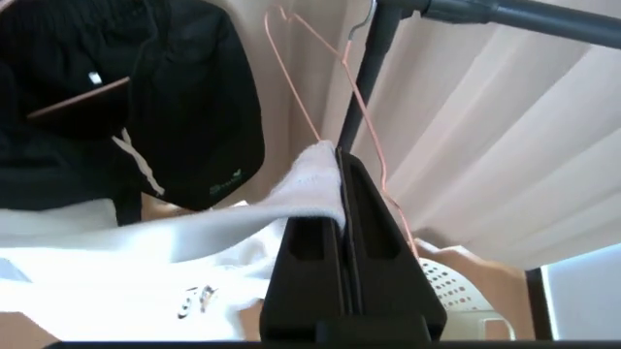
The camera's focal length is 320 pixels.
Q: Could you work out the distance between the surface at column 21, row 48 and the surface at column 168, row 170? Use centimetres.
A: 26.7
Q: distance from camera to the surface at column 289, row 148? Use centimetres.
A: 92.0
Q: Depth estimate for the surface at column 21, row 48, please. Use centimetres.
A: 36.2
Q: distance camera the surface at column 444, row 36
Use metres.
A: 0.535
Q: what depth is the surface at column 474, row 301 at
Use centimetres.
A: 100.5
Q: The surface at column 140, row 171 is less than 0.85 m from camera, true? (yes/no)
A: Yes.
